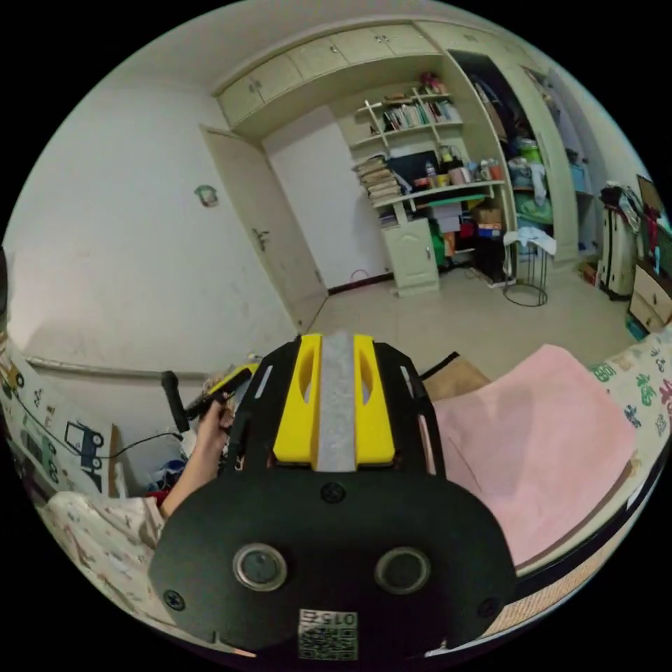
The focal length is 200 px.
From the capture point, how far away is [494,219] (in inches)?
47.61

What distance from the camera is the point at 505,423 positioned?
16.0 centimetres

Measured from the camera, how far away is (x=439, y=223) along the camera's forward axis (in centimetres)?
153.7

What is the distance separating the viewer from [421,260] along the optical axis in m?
1.59

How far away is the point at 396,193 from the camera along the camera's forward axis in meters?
1.33

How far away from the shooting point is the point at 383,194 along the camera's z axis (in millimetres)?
1369
